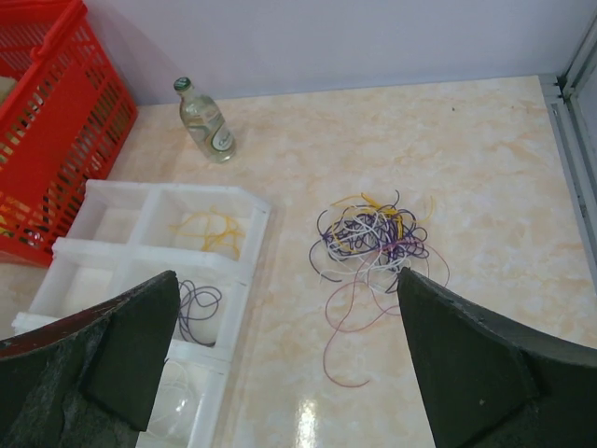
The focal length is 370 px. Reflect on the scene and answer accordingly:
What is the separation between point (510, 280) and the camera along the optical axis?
1.593ft

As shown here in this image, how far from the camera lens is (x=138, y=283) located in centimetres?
54.1

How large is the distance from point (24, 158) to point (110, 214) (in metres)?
0.169

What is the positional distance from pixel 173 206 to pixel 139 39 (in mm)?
350

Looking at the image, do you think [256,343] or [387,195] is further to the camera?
[387,195]

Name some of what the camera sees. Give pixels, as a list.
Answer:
- pink strand (341, 327)

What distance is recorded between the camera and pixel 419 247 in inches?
20.86

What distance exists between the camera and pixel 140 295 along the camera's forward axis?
0.110 m

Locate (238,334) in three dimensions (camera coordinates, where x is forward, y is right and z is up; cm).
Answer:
(52.5, -8.6, -15.4)

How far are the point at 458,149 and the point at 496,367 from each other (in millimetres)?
586

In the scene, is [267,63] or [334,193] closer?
[334,193]

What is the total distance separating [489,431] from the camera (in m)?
0.081

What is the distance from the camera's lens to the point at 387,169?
1.993ft

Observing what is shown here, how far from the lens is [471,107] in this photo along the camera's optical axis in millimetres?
634

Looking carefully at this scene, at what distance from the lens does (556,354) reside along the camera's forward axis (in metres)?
0.069

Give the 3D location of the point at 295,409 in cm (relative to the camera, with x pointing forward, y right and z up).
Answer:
(46.5, -0.4, -23.3)

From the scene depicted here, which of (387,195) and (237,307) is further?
(387,195)

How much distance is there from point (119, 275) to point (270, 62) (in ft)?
1.555
